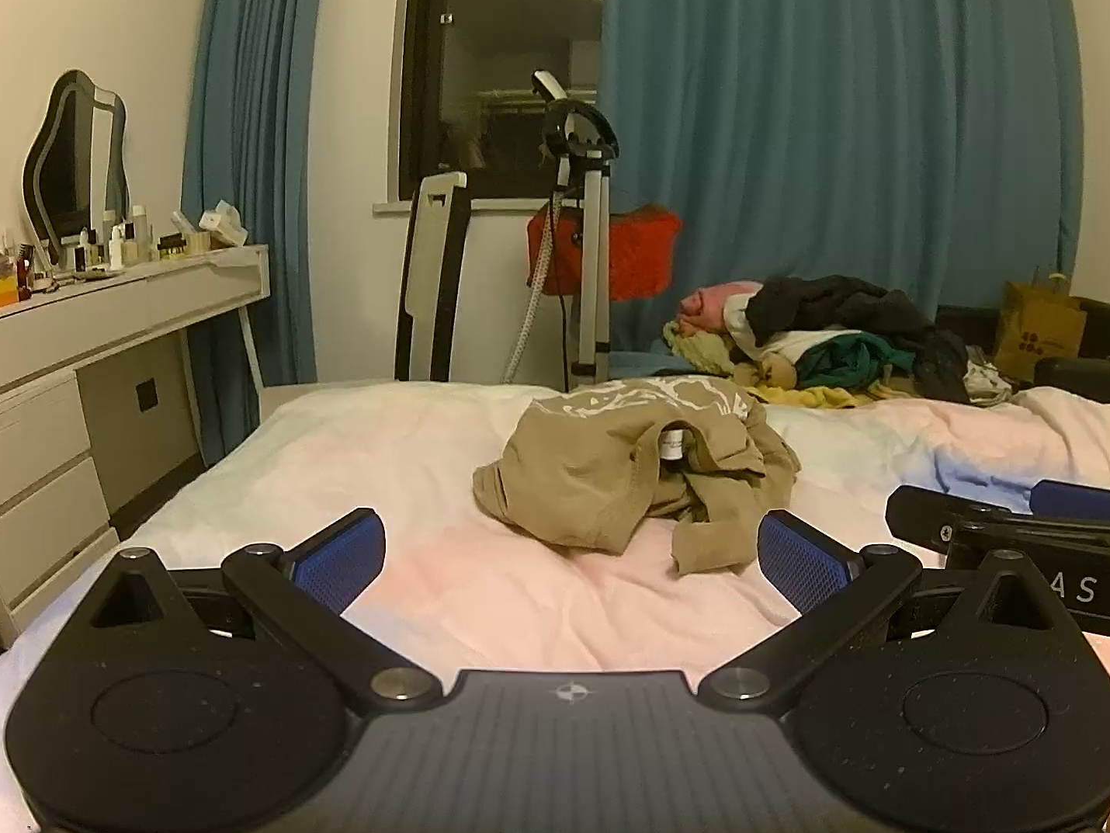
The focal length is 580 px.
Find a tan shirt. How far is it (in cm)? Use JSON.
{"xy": [630, 472], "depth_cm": 40.4}
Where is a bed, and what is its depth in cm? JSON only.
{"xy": [351, 449], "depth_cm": 48.6}
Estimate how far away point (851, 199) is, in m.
1.470
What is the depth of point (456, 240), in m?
1.127
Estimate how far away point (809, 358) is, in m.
1.183
